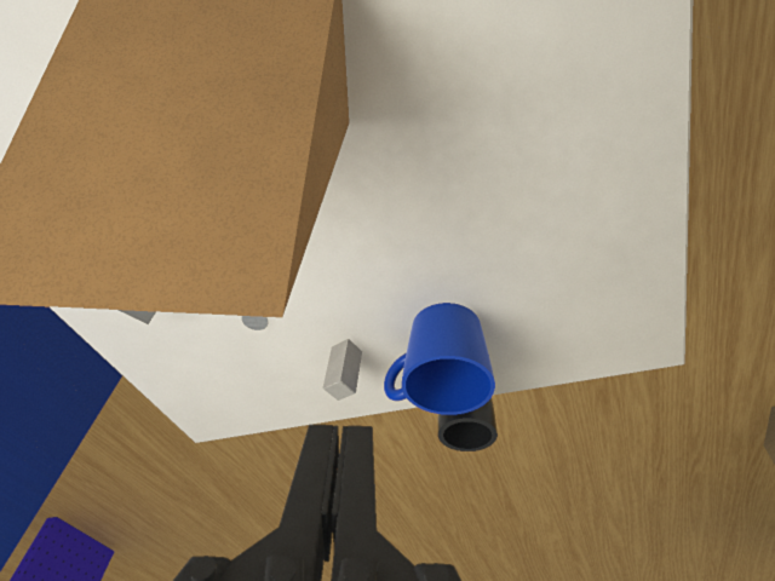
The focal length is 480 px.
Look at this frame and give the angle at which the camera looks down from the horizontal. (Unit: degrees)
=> 49
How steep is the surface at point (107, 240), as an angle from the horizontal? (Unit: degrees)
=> 65
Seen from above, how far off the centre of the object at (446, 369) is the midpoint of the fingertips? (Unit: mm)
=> 192
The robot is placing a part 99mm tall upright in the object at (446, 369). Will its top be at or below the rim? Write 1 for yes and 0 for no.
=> 0
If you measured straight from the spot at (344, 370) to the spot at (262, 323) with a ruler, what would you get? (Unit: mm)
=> 88
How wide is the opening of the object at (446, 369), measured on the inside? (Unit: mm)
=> 66
